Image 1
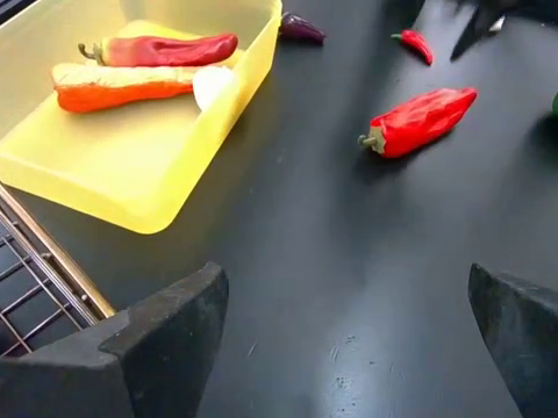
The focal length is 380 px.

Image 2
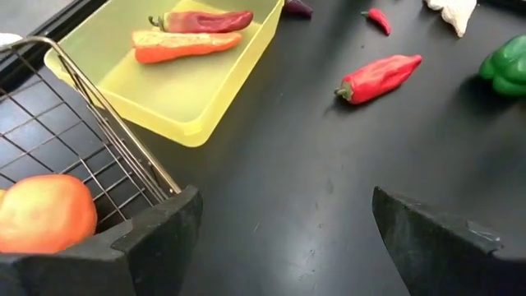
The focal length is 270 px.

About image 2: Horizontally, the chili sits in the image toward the right.
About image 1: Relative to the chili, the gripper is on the right.
